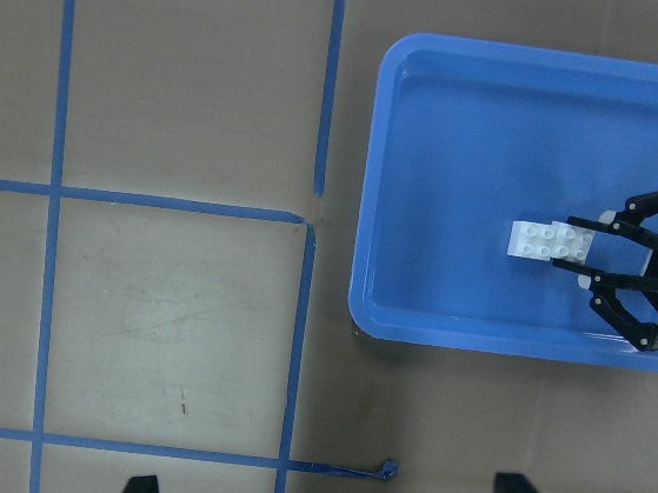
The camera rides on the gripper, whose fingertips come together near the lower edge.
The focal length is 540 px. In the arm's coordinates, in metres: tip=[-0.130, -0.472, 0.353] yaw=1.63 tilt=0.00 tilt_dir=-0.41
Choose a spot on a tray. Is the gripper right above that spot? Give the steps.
Tray: pixel (472, 140)
Spot straight below the gripper: (300, 304)
Error right in the picture ≈ 0.158 m
Error up in the picture ≈ 0.150 m
Picture right, in the arm's axes = (cos(yaw), sin(yaw)) = (cos(1.63), sin(1.63)) = (-0.059, 0.998)
Picture up, in the arm's axes = (-sin(yaw), cos(yaw)) = (-0.998, -0.059)
Move = error right × picture right + error up × picture up = 0.158 × (-0.059, 0.998) + 0.150 × (-0.998, -0.059) = (-0.159, 0.149) m
Target = tip + move = (-0.130, -0.472) + (-0.159, 0.149) = (-0.289, -0.323) m
Length of the move = √((-0.159)² + 0.149²) = 0.218 m
Lined up (within 0.02 m)? 0.218 ≥ 0.02, so no
